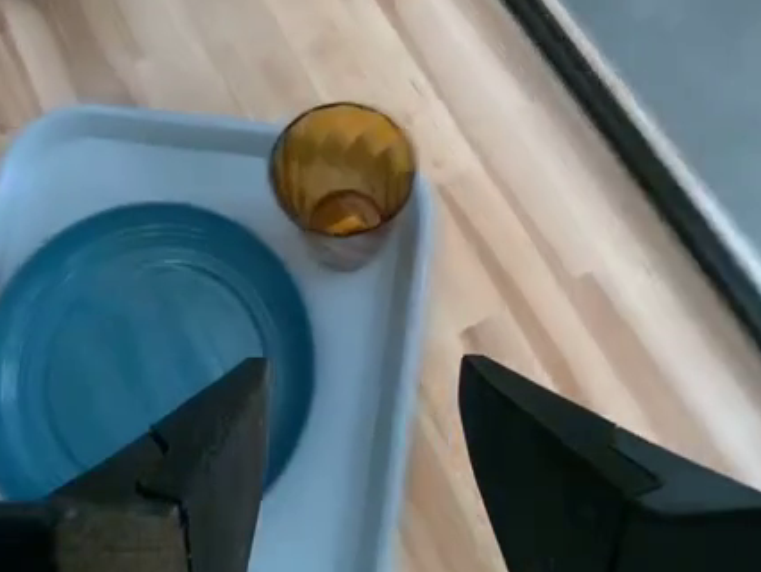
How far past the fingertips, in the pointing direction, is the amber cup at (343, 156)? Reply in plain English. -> Measured along the approach axis, the fingertips are short of the amber cup at (343, 156) by 321 mm.
